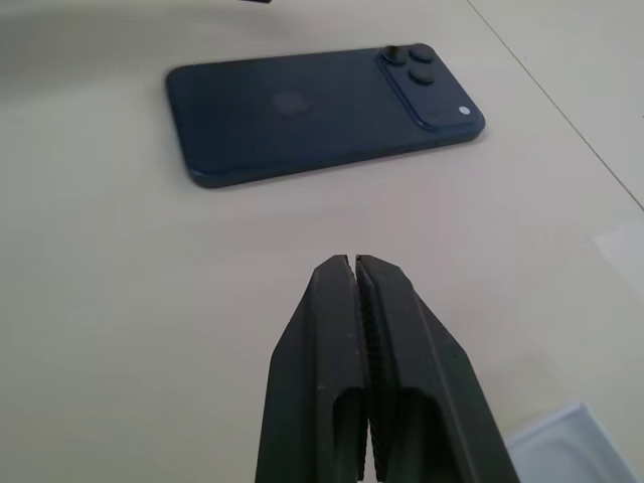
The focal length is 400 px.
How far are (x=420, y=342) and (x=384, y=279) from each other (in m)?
0.016

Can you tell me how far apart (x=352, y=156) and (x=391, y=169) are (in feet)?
0.081

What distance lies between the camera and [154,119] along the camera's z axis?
218 millimetres

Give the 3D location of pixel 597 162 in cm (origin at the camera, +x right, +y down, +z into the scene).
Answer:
(18.4, -5.1, 25.7)

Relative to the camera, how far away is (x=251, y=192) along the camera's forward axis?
0.201m

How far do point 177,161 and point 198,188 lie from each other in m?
0.021

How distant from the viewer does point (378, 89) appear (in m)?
0.241

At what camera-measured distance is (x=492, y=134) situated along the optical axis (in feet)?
0.831

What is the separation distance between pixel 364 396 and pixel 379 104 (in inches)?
8.14

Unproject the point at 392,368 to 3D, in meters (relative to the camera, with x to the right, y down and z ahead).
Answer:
(0.012, 0.020, 0.061)

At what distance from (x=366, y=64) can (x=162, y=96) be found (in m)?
0.126

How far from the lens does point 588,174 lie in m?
0.250

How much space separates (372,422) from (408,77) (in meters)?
0.229

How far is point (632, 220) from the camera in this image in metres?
0.236

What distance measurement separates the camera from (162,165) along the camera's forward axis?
0.203 meters

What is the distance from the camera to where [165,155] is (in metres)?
0.206

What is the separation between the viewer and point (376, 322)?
0.070 meters

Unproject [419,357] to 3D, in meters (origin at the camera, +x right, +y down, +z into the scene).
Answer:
(0.016, 0.018, 0.062)

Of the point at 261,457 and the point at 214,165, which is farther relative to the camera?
the point at 214,165

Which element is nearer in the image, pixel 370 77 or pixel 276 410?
pixel 276 410
